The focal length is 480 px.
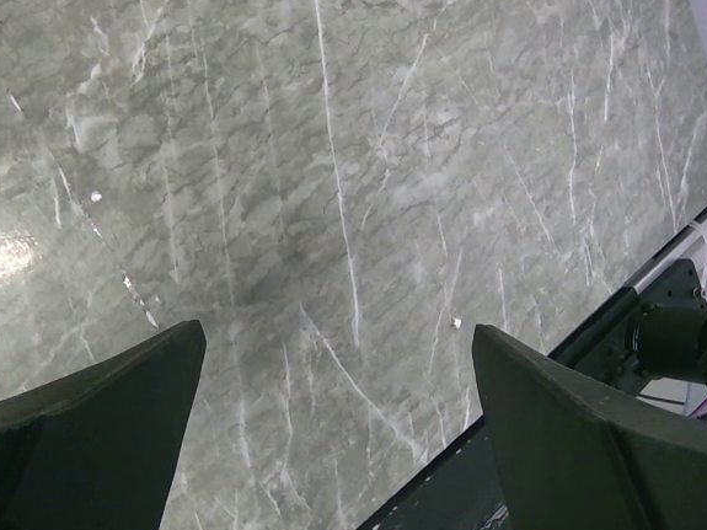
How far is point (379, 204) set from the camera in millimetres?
325

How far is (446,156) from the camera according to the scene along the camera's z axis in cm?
35.1

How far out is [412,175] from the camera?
338mm

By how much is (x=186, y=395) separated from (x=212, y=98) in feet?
0.652

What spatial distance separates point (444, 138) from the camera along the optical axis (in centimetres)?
35.1

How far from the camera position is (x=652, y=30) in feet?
1.537

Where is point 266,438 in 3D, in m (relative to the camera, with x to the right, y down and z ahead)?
(-0.052, 0.104, 0.286)

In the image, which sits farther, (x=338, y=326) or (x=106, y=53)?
(x=338, y=326)

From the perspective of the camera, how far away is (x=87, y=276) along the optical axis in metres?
0.247

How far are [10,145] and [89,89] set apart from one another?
0.156ft

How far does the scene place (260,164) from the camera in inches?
11.40

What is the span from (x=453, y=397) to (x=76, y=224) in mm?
265

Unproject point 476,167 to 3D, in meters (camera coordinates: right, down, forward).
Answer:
(0.093, -0.073, 0.363)

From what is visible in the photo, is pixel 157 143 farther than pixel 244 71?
No

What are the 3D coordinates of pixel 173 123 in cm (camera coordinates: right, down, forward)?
(-10.0, -7.9, 26.9)

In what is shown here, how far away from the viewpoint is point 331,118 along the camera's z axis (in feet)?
1.022

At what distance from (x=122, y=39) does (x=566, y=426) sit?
281mm

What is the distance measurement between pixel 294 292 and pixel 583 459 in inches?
9.17

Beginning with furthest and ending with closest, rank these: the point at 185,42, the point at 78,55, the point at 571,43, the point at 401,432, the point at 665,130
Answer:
the point at 665,130 > the point at 571,43 > the point at 401,432 > the point at 185,42 > the point at 78,55

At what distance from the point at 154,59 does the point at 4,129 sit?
0.272 ft

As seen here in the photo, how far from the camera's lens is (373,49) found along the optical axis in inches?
12.88

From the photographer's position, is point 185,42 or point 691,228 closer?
point 185,42

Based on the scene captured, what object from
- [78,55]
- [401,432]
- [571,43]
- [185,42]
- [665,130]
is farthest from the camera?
[665,130]
